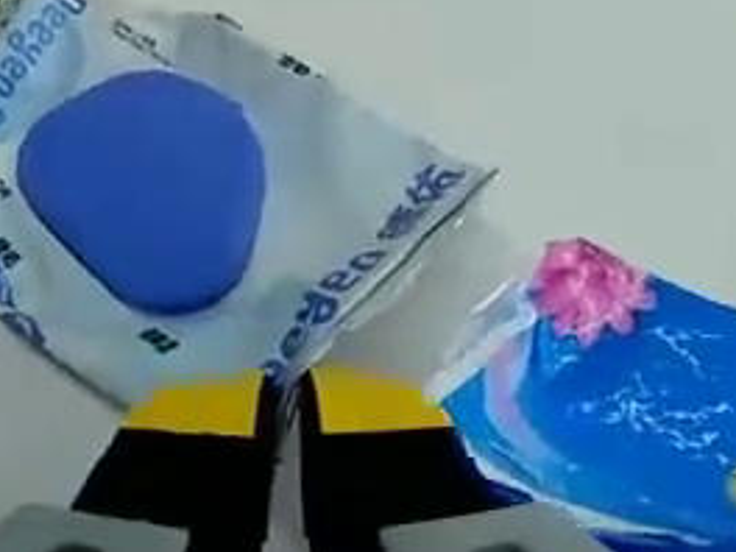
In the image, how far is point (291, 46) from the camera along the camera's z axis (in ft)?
0.691

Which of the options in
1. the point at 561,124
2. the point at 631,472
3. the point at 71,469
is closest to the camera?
the point at 631,472

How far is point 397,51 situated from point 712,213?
0.408 feet

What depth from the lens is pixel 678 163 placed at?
0.548 ft

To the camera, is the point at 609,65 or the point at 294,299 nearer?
the point at 294,299

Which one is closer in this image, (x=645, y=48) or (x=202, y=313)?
(x=202, y=313)

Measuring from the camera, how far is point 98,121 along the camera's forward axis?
0.189 metres

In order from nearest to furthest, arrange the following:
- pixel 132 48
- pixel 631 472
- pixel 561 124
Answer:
pixel 631 472, pixel 561 124, pixel 132 48

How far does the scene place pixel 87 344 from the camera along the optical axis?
166 millimetres

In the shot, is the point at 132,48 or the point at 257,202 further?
the point at 132,48

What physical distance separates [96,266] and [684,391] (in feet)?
0.566

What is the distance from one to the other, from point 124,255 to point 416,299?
87 millimetres

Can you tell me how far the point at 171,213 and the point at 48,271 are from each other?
49mm

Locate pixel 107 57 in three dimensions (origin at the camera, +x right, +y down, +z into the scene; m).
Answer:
(-0.102, -0.083, 0.203)

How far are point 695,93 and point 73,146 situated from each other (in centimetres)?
22.0

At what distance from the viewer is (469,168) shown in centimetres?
16.6

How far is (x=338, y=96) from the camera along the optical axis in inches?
7.03

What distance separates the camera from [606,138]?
0.175 meters

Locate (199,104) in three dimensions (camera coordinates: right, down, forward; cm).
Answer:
(-5.6, -5.7, 18.5)

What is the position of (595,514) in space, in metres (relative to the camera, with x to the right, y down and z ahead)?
(0.057, 0.063, 0.132)

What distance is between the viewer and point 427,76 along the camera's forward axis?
0.641 ft

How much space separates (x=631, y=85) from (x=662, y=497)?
0.431 ft

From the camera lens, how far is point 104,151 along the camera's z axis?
183 mm
